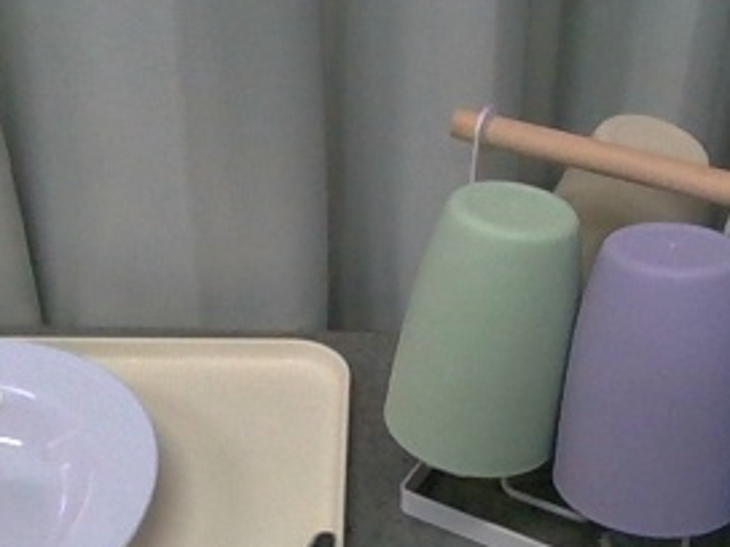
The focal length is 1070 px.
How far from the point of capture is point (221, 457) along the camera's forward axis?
0.543 m

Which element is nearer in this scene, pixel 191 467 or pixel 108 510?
pixel 108 510

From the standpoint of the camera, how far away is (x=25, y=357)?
1.887ft

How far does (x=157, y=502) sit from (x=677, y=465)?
0.819ft

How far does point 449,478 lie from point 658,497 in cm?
13.8

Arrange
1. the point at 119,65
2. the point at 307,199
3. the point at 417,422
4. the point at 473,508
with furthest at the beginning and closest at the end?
the point at 307,199
the point at 119,65
the point at 473,508
the point at 417,422

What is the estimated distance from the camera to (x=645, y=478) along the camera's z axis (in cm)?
40.0

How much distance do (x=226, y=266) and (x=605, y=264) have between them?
281 millimetres

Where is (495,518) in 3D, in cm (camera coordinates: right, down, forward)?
(6.1, 11.5, 49.4)

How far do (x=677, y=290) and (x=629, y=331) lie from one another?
0.076 feet

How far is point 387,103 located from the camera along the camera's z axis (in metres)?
0.595

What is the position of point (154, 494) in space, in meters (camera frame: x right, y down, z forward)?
(-0.103, 0.108, 0.516)

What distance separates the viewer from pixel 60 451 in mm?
526

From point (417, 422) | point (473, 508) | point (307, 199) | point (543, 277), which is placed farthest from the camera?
point (307, 199)

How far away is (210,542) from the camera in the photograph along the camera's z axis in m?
0.488

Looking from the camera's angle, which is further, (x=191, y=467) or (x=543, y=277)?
(x=191, y=467)

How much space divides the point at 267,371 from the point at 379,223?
0.358ft

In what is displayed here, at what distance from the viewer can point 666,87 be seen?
583 millimetres

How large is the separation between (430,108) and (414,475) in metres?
0.201

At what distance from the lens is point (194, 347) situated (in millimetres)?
619

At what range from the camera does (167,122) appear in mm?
573

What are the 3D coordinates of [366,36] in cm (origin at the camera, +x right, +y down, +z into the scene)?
(0.1, -12.7, 58.1)
